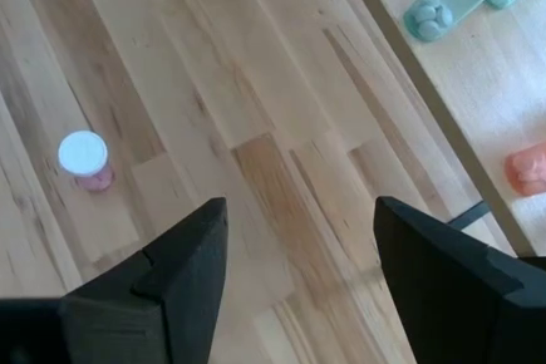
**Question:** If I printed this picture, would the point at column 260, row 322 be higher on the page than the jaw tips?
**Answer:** No.

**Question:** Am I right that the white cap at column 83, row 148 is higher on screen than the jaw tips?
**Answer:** Yes.

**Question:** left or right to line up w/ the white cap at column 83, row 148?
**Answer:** Left.

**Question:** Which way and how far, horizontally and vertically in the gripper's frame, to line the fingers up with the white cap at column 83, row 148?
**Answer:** Left 12.0 cm and down 3.0 cm.

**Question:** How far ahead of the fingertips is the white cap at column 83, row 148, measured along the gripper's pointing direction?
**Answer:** Approximately 12.4 cm.

